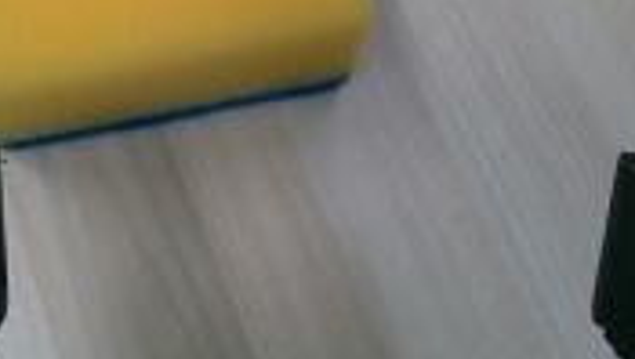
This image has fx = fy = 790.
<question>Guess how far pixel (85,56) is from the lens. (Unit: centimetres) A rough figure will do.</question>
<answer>12cm.</answer>
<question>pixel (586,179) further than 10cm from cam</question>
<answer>Yes.</answer>
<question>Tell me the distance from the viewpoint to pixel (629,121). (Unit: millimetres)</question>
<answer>165mm.</answer>
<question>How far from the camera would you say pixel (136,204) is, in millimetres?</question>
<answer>150mm.</answer>
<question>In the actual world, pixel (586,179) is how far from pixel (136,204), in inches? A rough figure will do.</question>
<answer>3in.</answer>
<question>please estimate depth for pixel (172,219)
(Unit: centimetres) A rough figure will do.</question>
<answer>15cm.</answer>
